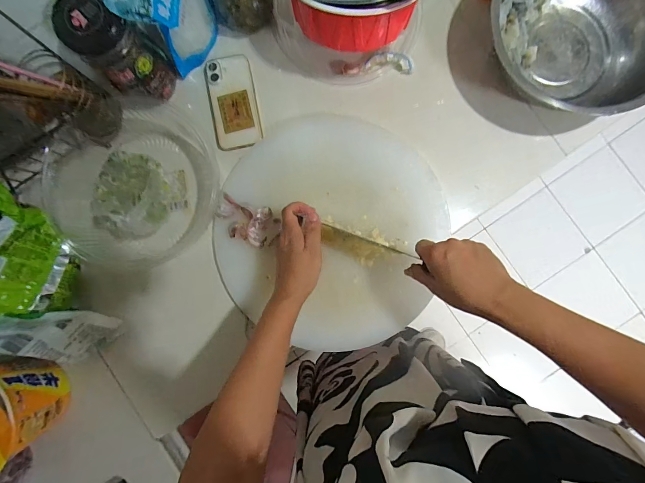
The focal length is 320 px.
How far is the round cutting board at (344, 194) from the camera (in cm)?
50.3
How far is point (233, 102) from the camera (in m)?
0.52
